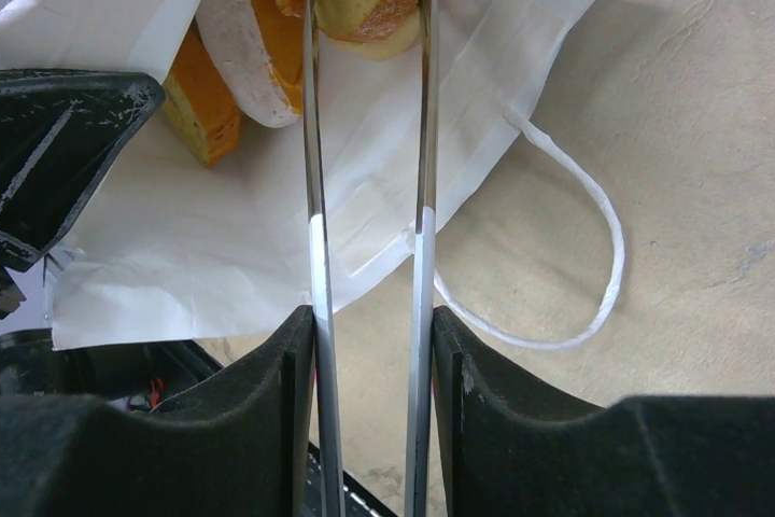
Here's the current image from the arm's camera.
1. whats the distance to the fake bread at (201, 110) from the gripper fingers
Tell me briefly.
The fake bread at (201, 110) lies roughly 17.9 centimetres from the fingertips.
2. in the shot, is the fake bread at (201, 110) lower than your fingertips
No.
